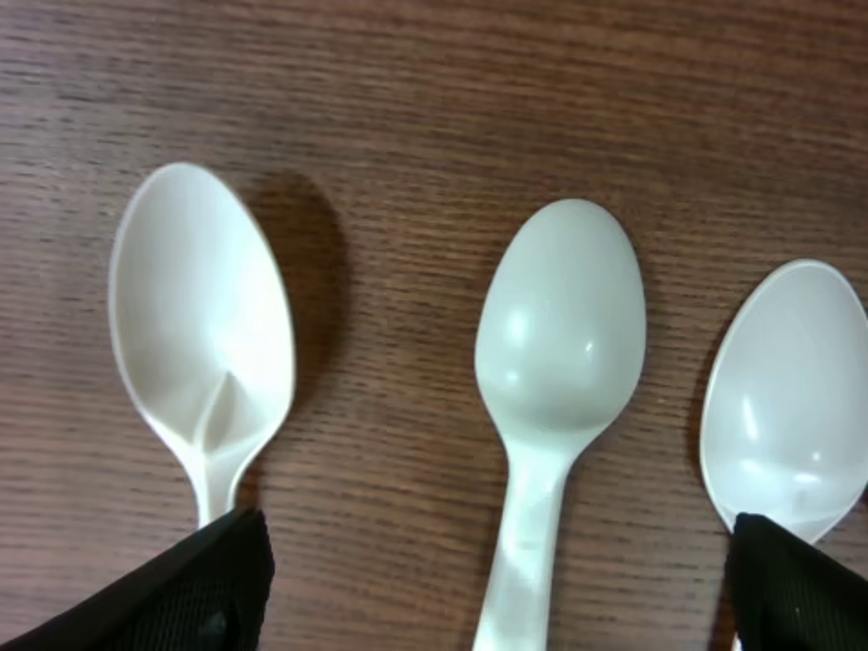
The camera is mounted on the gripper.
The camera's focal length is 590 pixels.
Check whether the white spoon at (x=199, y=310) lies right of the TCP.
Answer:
No
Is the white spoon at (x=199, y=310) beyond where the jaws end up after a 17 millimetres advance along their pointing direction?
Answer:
Yes
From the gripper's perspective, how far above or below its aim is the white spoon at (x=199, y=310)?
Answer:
25 millimetres up
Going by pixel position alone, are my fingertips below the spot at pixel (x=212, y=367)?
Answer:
Yes
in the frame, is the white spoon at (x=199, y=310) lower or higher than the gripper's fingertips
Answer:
Higher
